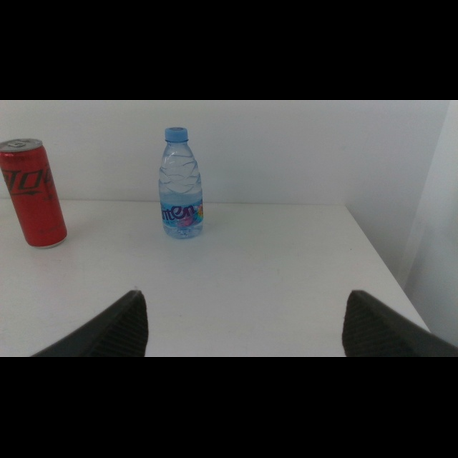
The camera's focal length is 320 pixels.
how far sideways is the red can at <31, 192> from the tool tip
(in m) 0.277 m to the left.
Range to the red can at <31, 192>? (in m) 0.444 m.
